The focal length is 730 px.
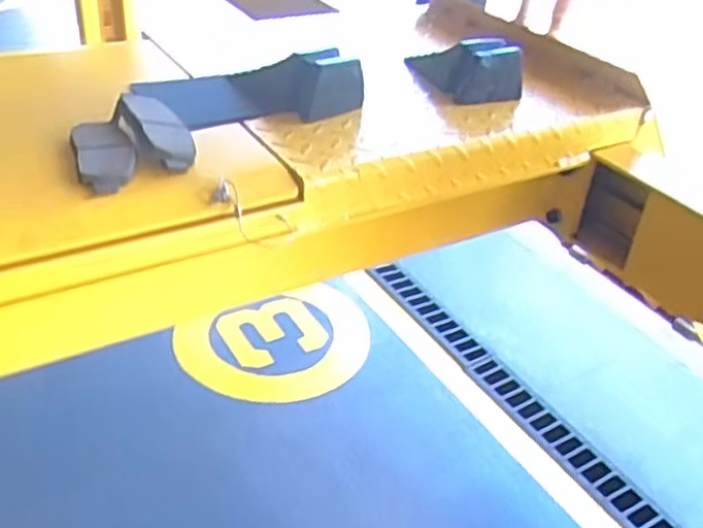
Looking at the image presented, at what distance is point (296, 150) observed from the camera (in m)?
0.80

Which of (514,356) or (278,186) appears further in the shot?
(514,356)

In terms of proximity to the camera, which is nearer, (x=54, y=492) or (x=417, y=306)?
(x=54, y=492)

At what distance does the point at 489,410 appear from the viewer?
6.844 feet

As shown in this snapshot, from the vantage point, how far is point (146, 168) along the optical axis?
0.72 meters

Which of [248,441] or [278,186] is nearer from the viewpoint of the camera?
[278,186]

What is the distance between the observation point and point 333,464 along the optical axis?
6.432 feet

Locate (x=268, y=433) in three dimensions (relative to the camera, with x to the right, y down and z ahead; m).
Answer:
(-0.232, 0.473, 2.027)

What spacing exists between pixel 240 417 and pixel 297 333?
14.25 inches

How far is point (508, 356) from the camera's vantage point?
2.57 metres

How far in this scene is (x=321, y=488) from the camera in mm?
1900

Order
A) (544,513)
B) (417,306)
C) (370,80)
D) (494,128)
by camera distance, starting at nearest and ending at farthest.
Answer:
1. (494,128)
2. (370,80)
3. (544,513)
4. (417,306)

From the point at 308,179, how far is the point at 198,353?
5.203 feet

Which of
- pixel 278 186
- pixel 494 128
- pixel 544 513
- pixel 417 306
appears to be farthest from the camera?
pixel 417 306

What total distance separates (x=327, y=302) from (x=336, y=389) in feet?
1.21

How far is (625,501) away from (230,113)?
1.50 m

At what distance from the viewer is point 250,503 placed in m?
1.85

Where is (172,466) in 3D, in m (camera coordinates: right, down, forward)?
(-0.463, 0.525, 1.882)

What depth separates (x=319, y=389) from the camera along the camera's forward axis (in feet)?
7.09

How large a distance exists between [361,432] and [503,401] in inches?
16.74

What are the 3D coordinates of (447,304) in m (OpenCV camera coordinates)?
(0.325, 0.137, 2.446)

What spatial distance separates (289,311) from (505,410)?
0.76 metres

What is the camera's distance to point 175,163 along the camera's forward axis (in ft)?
2.37
